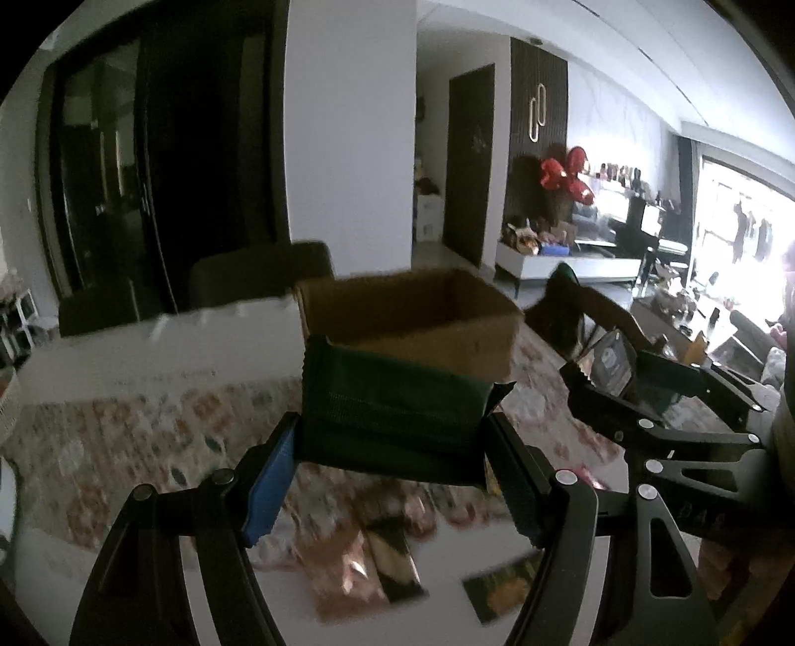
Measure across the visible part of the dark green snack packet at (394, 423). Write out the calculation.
True size ~ 4.4 cm
Edge pixels: (382, 475), (410, 362)
Size in pixels = sqrt((410 - 382)**2 + (475 - 362)**2) = 116 px
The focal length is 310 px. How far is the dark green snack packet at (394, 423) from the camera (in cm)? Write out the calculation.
Distance = focal length * true size / size in pixels = 310 * 4.4 / 116 = 11.8 cm
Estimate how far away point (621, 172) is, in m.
2.283
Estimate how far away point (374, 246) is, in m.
1.465
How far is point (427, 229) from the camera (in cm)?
355.4
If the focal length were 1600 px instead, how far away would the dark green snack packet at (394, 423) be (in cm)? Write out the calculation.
Distance = focal length * true size / size in pixels = 1600 * 4.4 / 116 = 60.7 cm
